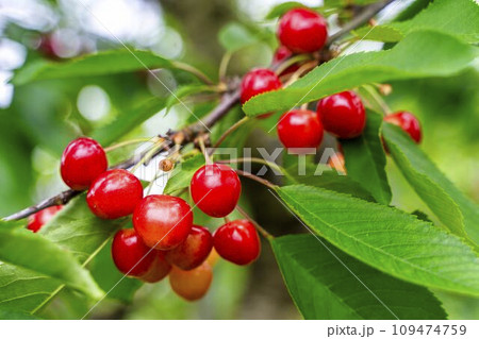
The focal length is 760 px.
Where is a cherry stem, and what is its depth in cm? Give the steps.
Position in the image: (130, 142)
Edge pixels: (104, 149), (157, 137)
Size in pixels = sqrt((157 - 104)**2 + (149 - 137)**2) = 54 px
Actual size ~ 2.2 cm
Distance = focal length * actual size / size in pixels = 760 * 2.2 / 54 = 31.0 cm
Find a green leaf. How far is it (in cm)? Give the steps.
Position in the image: (344, 286)
Edge pixels: (276, 258), (444, 318)
Size in pixels = sqrt((444 - 276)**2 + (318 - 258)**2) = 178 px
Actual size ~ 6.6 cm
Distance = focal length * actual size / size in pixels = 760 * 6.6 / 178 = 28.2 cm
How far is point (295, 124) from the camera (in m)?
0.31
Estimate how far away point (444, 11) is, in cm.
29.3
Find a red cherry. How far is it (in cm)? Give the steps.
Position in the image: (163, 221)
Edge pixels: (133, 218), (192, 224)
Size in pixels = sqrt((192 - 133)**2 + (224 - 218)**2) = 59 px
Actual size ~ 2.1 cm
Distance = focal length * actual size / size in pixels = 760 * 2.1 / 59 = 27.1 cm
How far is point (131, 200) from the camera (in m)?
0.28
